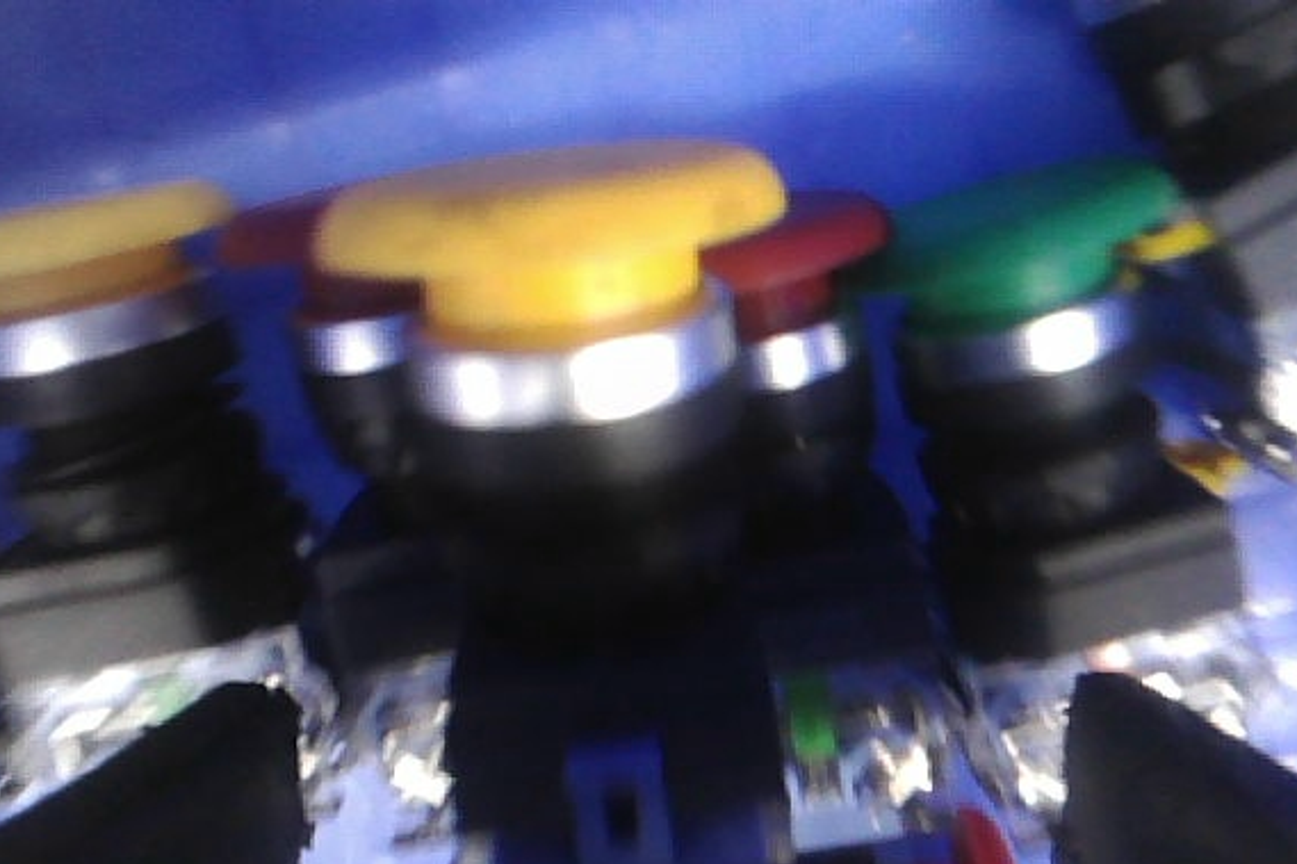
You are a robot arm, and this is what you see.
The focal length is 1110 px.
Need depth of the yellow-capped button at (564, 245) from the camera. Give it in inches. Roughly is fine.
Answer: Close to 3 inches.
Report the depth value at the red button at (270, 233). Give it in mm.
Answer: 118 millimetres.
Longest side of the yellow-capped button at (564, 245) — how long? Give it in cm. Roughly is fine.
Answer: Maybe 3 centimetres.
